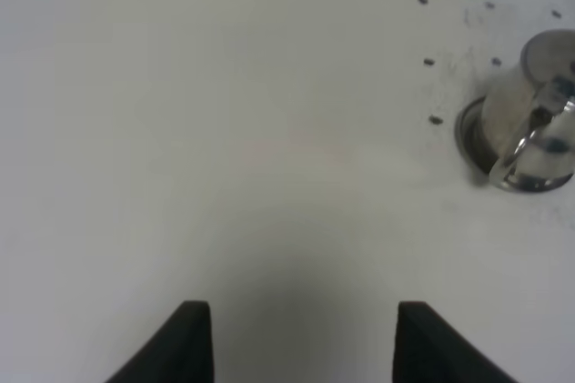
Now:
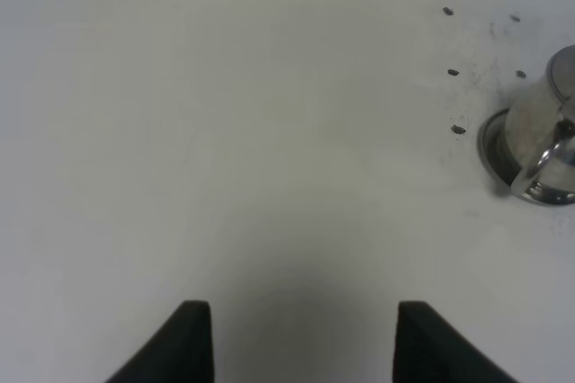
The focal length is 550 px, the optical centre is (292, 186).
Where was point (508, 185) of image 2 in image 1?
[486, 174]
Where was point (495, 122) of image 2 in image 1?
[472, 111]
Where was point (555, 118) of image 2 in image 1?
[530, 106]
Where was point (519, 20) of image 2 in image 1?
[493, 7]
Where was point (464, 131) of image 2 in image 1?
[442, 121]
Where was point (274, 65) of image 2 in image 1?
[248, 61]
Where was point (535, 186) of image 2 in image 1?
[512, 174]
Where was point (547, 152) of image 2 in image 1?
[523, 140]
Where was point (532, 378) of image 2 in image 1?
[516, 368]
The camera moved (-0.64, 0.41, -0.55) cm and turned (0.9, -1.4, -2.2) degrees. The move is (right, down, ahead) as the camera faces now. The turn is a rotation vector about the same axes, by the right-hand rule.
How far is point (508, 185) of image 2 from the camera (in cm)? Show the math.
Same point in image 1: (486, 174)
Lens distortion: small
With the camera's turn undone = (486, 174) rotated by (-0.9, 1.4, 2.2) degrees = (501, 190)
Shift in x = 501 − 508 = -7 px, too small to triangulate
Depth by eye ≈ 41.5 cm
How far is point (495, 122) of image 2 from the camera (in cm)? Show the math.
Same point in image 1: (472, 111)
Lens distortion: small
With the camera's turn undone = (472, 111) rotated by (-0.9, 1.4, 2.2) degrees = (489, 126)
Shift in x = 489 − 495 = -6 px, too small to triangulate
Depth by eye ≈ 44.4 cm
